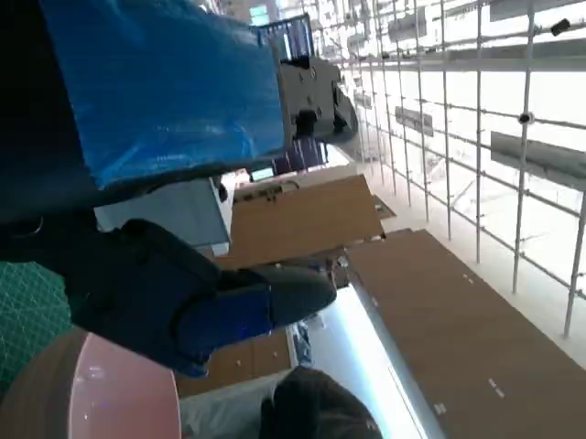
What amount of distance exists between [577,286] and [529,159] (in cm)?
95.0

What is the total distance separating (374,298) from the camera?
2.675 meters

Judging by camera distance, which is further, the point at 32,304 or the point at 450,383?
the point at 450,383

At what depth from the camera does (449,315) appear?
235.8 cm

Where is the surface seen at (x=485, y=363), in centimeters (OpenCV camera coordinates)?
(108.5, 79.4, 198.9)

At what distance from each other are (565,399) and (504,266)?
153.0 centimetres

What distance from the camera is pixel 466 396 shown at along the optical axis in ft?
6.073

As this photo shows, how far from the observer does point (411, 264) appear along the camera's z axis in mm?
2932

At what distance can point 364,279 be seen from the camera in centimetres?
289.8

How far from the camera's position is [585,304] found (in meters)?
2.416

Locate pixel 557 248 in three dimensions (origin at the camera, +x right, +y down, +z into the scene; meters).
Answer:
(1.939, 0.194, 2.596)

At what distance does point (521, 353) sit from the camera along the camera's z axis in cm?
199.9

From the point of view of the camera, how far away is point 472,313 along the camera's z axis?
2329mm

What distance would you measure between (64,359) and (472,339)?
2351 mm

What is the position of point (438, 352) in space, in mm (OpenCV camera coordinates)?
(873, 781, 2128)

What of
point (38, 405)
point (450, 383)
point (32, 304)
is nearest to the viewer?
point (38, 405)

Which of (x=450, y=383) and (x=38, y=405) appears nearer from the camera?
(x=38, y=405)

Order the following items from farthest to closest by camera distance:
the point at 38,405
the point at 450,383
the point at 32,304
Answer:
the point at 450,383
the point at 32,304
the point at 38,405

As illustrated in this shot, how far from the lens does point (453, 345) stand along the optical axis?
2.148m

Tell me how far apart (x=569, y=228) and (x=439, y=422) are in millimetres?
1696

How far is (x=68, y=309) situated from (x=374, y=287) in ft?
8.488

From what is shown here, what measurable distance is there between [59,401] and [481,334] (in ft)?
7.883
